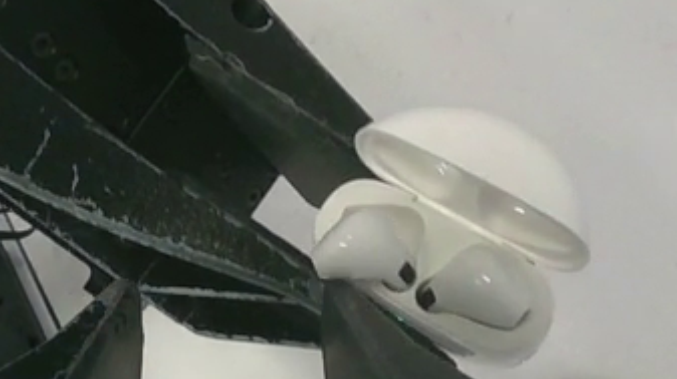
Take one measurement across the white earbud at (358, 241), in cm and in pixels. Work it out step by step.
Actual size ~ 1.8 cm
Endpoints: (323, 236), (416, 251)
Size in the image = sqrt((416 - 323)**2 + (251 - 236)**2) = 94 px
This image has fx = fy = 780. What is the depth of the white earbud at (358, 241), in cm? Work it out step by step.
Depth = focal length * actual size / size in the image = 780 * 1.8 / 94 = 14.9 cm
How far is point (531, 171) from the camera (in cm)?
13.7
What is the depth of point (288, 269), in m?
0.160
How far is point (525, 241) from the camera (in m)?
0.143
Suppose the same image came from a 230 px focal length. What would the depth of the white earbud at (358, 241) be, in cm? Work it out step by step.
Depth = focal length * actual size / size in the image = 230 * 1.8 / 94 = 4.4 cm
